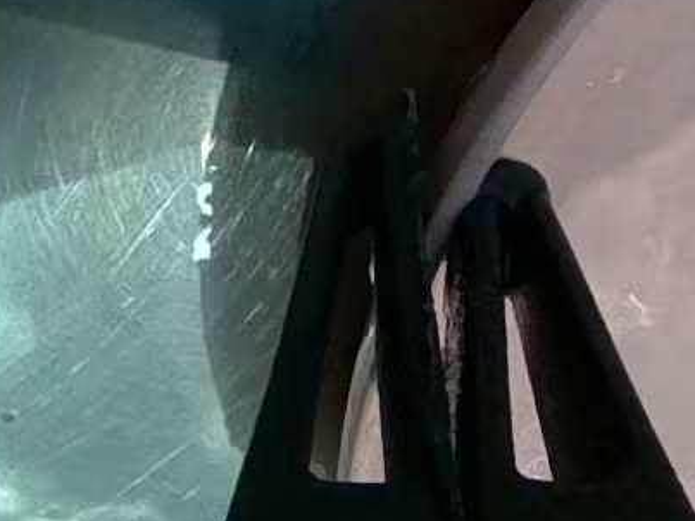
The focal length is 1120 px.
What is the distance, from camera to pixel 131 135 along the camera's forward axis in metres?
0.125

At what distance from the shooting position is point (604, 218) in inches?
5.85

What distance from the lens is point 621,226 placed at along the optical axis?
0.494 ft

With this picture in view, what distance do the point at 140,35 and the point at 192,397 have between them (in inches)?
2.12

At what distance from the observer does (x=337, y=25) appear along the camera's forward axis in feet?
0.423

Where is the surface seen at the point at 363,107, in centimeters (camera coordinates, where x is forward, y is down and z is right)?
(13.6, -1.9, 0.2)

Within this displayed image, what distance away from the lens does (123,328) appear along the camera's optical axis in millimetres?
140

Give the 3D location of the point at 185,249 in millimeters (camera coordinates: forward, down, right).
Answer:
(138, -1, -20)

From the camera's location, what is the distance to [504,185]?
0.120m

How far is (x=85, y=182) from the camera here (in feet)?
0.415

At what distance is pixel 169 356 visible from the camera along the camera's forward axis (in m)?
0.146

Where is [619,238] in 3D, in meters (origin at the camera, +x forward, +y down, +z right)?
(0.152, -0.003, 0.037)

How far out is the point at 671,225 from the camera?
0.508 feet
